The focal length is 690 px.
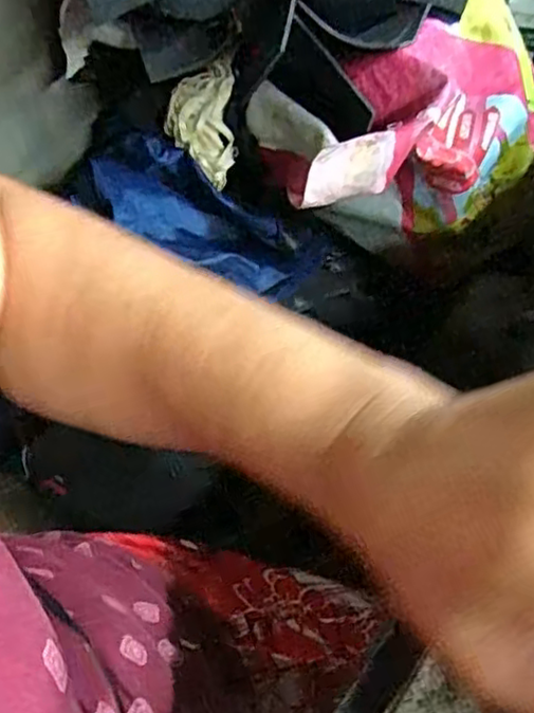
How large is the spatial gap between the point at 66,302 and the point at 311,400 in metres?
0.105

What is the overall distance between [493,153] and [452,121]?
0.120ft

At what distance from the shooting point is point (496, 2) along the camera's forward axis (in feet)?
1.631

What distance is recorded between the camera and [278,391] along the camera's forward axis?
0.699 feet

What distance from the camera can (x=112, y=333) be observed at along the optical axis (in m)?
0.251

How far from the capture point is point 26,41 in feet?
1.840

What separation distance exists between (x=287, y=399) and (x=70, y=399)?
0.107 metres

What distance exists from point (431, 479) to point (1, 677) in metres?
0.125

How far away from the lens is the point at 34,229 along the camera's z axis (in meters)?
0.277

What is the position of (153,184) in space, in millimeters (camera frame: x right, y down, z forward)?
(-78, -119, 506)

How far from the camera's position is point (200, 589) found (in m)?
0.445

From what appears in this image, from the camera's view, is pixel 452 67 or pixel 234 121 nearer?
pixel 452 67

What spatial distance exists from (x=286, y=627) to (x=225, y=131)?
388 mm

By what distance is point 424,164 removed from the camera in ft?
1.476

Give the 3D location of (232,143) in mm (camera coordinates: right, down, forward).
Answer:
(-26, -168, 575)

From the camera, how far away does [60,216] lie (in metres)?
0.282

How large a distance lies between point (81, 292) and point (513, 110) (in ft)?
1.166

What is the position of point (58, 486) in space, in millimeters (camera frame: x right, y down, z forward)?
(-155, 99, 524)

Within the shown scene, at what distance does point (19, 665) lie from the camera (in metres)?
0.189
